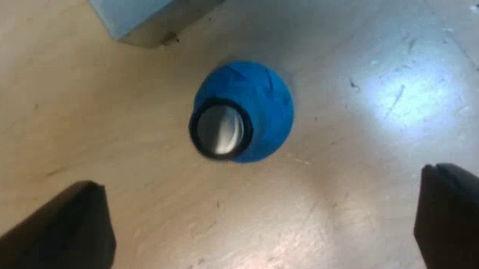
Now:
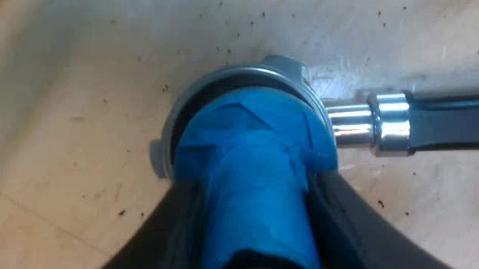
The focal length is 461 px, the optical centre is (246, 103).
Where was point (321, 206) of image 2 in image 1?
on the gripper
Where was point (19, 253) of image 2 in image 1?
[386, 6]
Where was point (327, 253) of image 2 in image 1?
on the gripper
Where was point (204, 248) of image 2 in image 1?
on the gripper
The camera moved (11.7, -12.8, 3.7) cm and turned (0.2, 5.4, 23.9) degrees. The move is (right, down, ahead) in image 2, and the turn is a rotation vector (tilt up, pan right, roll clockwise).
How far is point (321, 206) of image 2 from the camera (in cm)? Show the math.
Same point in image 1: it moves with the camera, so can't triangulate
Depth ≈ 9.8 cm
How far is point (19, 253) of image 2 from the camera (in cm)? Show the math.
Same point in image 1: (386, 6)
Lens distortion: small
With the camera's turn undone = (386, 6) rotated by (-0.2, -5.4, -23.9) degrees = (291, -29)
Disparity in y = -29 - 253 = -282 px
Pixels from centre = -29 - 103 = -132 px
Depth = (focal length · move down - pixels from centre · move ahead) / disparity = (461 · (-12.8) - (-132) · 3.7) / (-282) = (-5900.8 - (-488.4)) / (-282) = -5412.4 / (-282) = 19.2 cm
